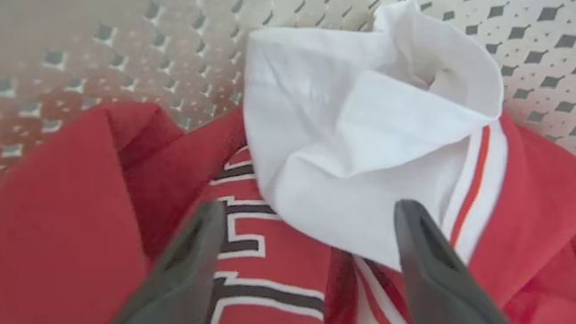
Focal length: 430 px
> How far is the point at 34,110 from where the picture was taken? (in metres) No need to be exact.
0.13 metres
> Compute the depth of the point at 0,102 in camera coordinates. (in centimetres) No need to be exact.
12 centimetres
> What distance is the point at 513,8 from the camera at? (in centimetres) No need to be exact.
17 centimetres
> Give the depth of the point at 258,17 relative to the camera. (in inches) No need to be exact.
6 inches
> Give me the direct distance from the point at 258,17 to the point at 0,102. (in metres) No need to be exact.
0.09 metres
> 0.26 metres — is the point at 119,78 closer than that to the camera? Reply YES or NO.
YES
